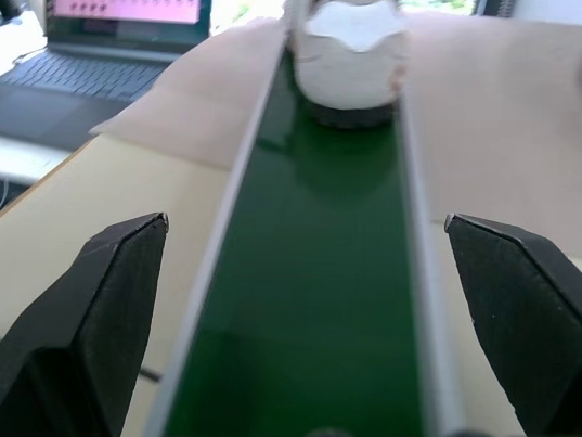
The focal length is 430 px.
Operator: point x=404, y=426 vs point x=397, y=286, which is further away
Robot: point x=397, y=286
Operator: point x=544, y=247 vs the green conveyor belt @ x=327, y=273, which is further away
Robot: the green conveyor belt @ x=327, y=273
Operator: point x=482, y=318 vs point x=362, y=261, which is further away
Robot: point x=362, y=261
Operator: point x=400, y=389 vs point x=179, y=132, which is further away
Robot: point x=179, y=132
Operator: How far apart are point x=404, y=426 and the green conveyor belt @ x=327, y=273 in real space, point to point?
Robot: 5.6 cm
